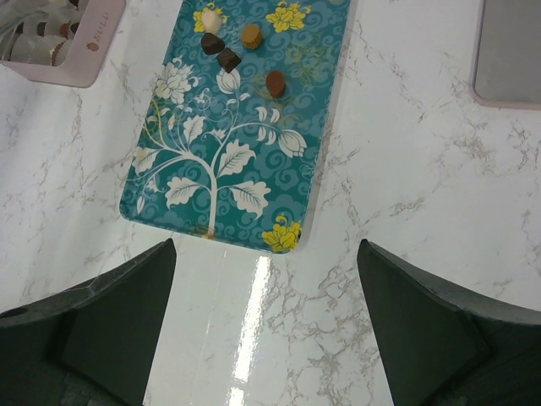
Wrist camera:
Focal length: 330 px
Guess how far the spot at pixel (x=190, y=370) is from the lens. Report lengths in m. 0.395 meters
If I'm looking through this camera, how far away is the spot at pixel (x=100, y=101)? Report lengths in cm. 54.6 centimeters
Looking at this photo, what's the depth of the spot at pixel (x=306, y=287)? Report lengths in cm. 37.5 centimeters
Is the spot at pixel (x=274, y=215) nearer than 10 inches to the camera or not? No
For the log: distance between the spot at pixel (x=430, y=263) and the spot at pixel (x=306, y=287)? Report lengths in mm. 134 millimeters
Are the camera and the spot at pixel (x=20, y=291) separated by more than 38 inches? No
